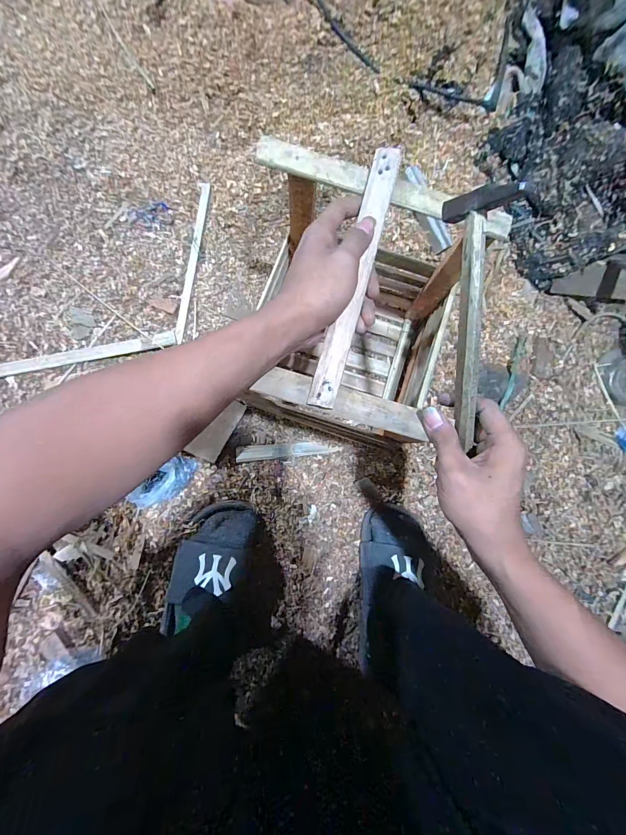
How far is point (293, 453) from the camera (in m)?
0.548
